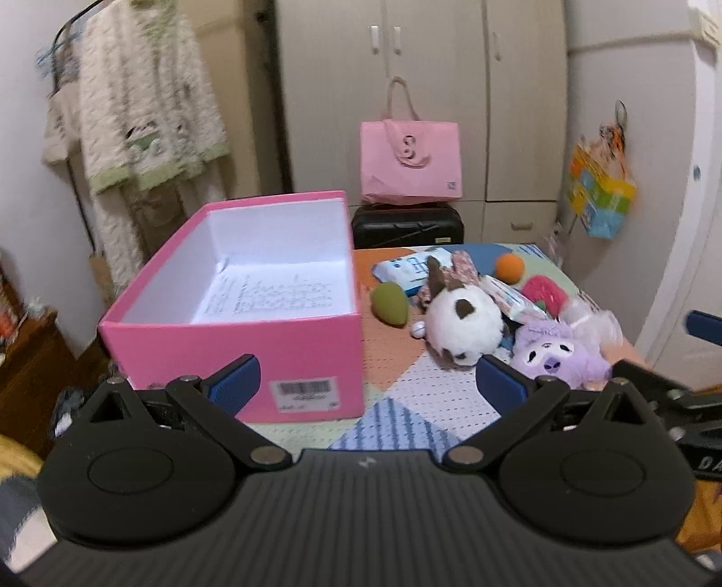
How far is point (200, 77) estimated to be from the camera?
884 mm

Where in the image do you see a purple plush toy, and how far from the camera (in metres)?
(557, 356), 0.253 metres

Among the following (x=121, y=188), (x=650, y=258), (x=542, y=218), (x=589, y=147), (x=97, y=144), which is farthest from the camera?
(x=542, y=218)

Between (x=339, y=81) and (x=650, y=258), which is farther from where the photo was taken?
(x=339, y=81)

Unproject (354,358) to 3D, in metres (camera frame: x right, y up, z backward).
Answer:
(-0.006, -0.054, -0.222)

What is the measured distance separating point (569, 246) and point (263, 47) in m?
1.469

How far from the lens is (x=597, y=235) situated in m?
0.827

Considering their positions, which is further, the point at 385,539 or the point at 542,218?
the point at 542,218

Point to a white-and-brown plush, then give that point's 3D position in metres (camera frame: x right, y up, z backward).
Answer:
(462, 329), at (0.084, -0.043, -0.279)

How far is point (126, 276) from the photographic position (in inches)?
31.90

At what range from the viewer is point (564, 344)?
0.855 feet

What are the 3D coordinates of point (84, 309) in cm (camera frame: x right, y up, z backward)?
(-123.8, -13.8, -110.2)

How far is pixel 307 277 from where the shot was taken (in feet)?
1.491

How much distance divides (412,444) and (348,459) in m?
0.204

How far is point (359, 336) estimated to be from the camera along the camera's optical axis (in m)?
0.213

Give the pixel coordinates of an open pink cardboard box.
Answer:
(235, 342)

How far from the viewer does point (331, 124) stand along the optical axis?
1.027 m

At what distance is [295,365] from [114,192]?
86.2cm

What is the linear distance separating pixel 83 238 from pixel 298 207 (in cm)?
130.3

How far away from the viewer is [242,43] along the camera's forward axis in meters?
0.949
